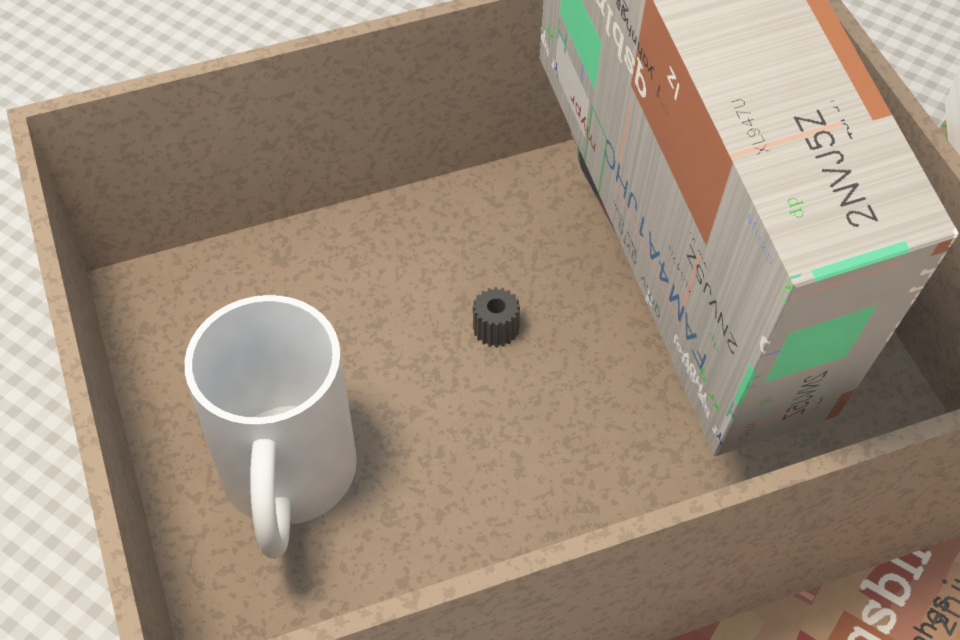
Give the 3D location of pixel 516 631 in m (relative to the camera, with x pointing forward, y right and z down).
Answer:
(0.529, 0.014, 0.122)

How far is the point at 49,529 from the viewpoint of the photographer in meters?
0.633

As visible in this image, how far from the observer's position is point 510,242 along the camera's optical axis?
2.387 feet

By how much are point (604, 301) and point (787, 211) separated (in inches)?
10.63

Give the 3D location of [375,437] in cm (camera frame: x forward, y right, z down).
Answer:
(65.7, -5.1, 5.7)

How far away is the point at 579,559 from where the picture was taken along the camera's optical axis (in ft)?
1.621

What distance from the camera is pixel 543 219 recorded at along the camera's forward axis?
0.737m

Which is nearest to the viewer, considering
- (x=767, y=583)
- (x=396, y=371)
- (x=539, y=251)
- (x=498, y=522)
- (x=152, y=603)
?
(x=152, y=603)

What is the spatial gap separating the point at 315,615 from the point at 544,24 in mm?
292

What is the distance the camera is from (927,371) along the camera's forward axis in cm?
67.2

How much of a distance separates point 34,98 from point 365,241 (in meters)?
0.230

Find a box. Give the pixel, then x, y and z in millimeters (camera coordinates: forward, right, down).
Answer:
(749, 196), at (441, 88, -40)

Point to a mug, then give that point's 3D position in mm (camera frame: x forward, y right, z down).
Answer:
(268, 379), at (641, -101, 28)

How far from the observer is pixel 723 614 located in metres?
0.599

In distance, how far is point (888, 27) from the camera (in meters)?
0.829

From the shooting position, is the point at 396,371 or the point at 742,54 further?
the point at 396,371

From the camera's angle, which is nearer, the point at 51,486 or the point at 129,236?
the point at 51,486

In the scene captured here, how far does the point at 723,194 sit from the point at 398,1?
17.03 inches

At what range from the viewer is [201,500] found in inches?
25.09
